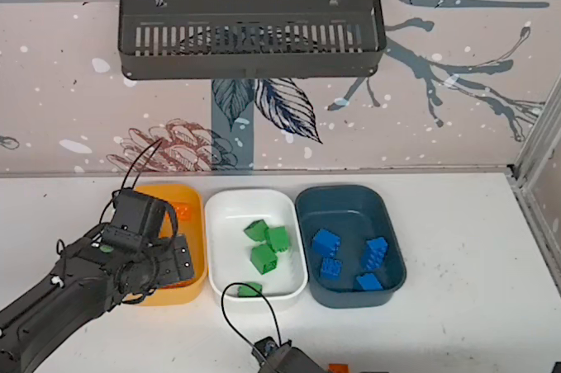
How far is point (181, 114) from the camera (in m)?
1.173
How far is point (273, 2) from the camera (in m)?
0.950
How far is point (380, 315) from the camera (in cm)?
101.6
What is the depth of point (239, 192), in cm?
111.0
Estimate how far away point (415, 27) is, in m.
1.040
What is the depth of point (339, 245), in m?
1.093
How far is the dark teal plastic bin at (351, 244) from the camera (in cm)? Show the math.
Edge pixels: (303, 253), (399, 235)
Physical size: about 17.0 cm
Size in the image = sqrt((399 - 303)^2 + (253 - 235)^2) = 98 px
Focal length: about 600 px
Distance from the camera = focal length * physical size / size in the image = 600 * 17.0 / 98 = 104.1 cm
